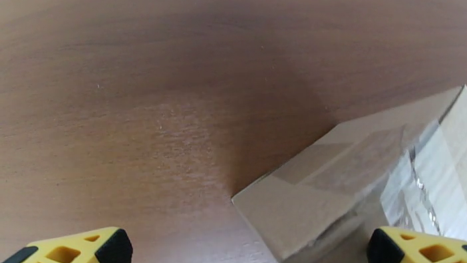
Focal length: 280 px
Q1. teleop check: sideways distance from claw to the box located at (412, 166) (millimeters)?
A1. The lateral offset of the box located at (412, 166) from the gripper fingertips is 64 millimeters right.

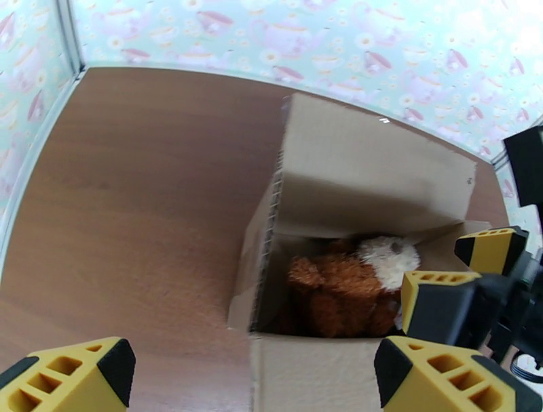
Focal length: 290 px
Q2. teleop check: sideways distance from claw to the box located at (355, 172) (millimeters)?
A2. The lateral offset of the box located at (355, 172) from the gripper fingertips is 86 millimeters right.

